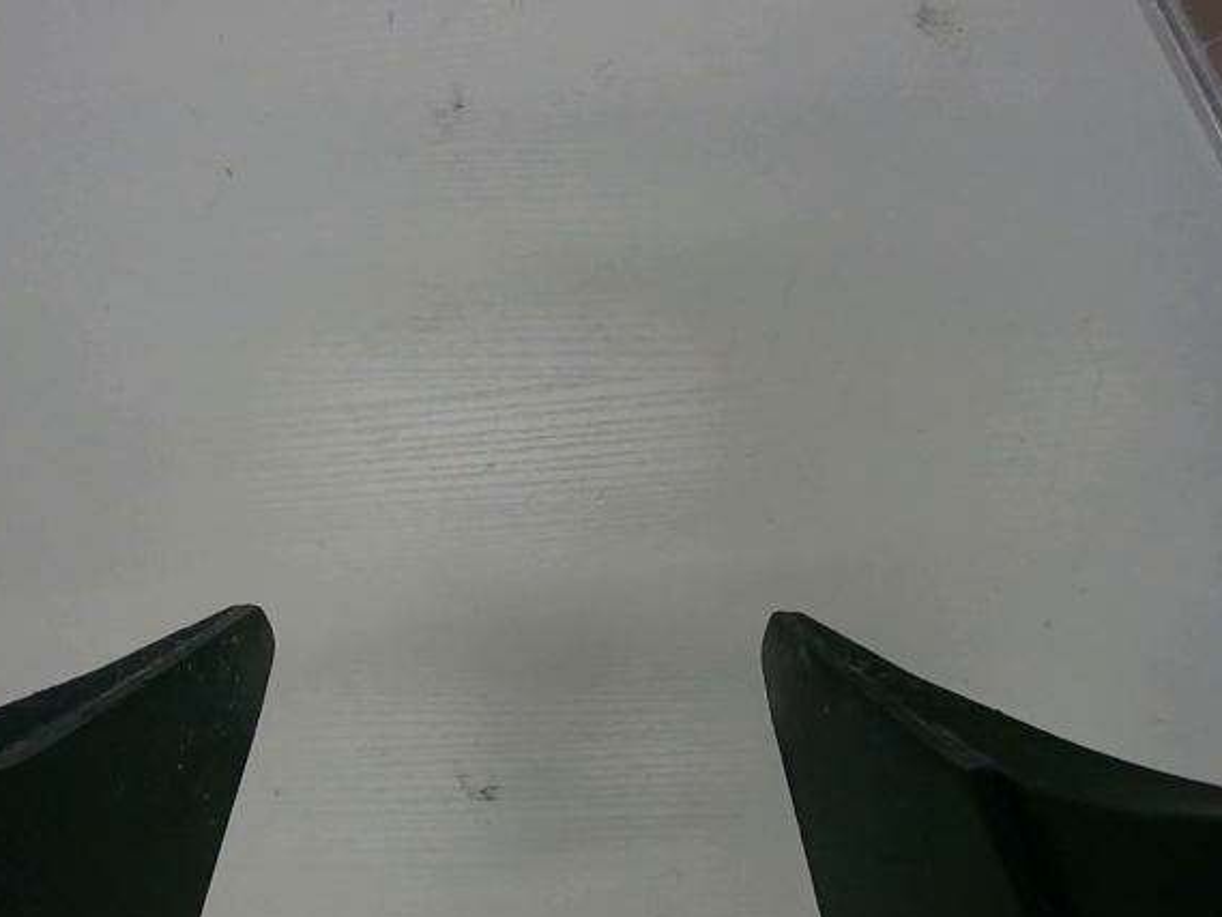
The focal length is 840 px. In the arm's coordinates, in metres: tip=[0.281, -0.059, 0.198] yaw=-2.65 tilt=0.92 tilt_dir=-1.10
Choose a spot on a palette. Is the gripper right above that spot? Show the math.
Palette: pixel (1212, 80)
Where the gripper would land: (525, 589)
Offset right in the image ≈ 0.269 m
Offset up in the image ≈ 0.200 m
Image right, in the arm's axes = (cos(yaw), sin(yaw)) = (cos(-2.65), sin(-2.65)) = (-0.882, -0.472)
Image up, in the arm's axes = (-sin(yaw), cos(yaw)) = (0.472, -0.882)
Move = offset right × image right + offset up × image up = 0.269 × (-0.882, -0.472) + 0.200 × (0.472, -0.882) = (-0.143, -0.303) m
Target = tip + move = (0.281, -0.059) + (-0.143, -0.303) = (0.138, -0.362) m
Length of the move = √((-0.143)² + (-0.303)²) = 0.335 m
Lined up (within 0.02 m)? 0.335 ≥ 0.02, so no
